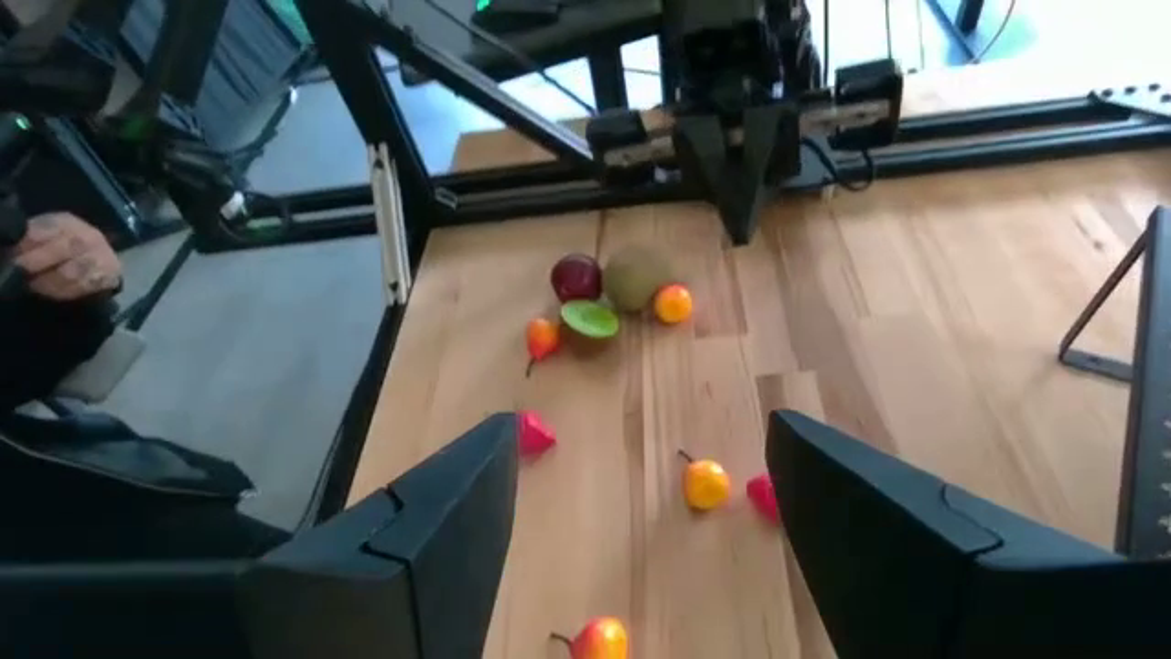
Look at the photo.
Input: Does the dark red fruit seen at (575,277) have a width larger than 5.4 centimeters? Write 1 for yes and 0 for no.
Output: 0
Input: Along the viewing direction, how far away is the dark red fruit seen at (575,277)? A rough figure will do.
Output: Depth: 51 centimeters.
